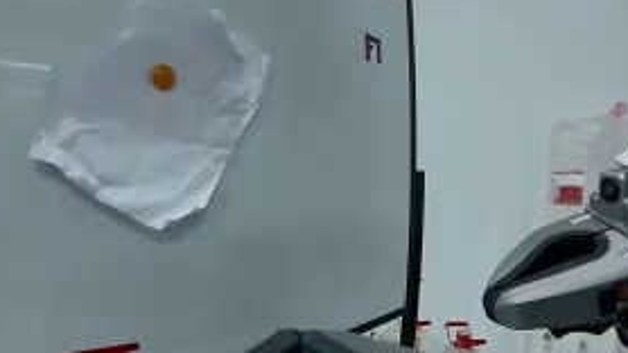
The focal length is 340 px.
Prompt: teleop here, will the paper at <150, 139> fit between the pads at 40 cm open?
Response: Yep

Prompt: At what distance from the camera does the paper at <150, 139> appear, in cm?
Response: Relative to the camera, the paper at <150, 139> sits at a depth of 39.7 cm.

